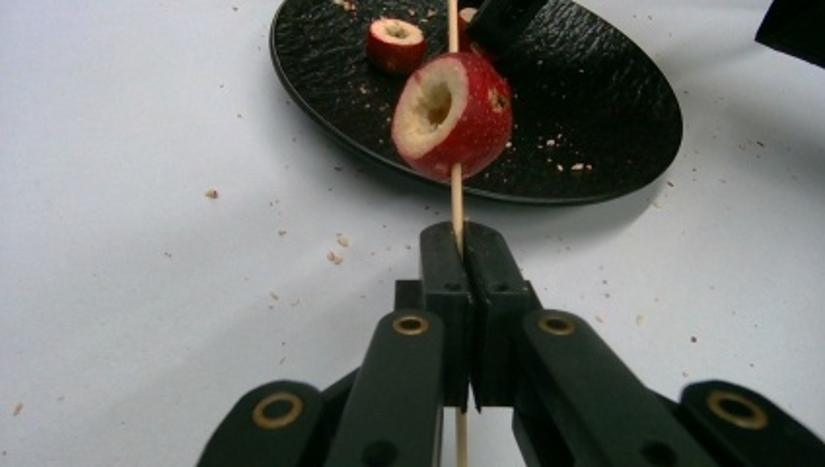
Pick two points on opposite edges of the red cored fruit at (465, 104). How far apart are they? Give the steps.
True size ≈ 2.7 cm
Opposite edges: (408, 162), (497, 73)
Size in the image = √((497 - 408)² + (162 - 73)²) = 126 px
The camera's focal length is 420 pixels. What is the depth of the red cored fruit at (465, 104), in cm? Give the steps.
Depth = focal length · true size / size in the image = 420 · 2.7 / 126 = 9.0 cm
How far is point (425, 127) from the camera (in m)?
0.095
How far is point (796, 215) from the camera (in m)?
0.214
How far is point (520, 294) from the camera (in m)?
0.074
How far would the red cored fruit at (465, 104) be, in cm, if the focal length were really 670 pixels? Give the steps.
Depth = focal length · true size / size in the image = 670 · 2.7 / 126 = 14.4 cm
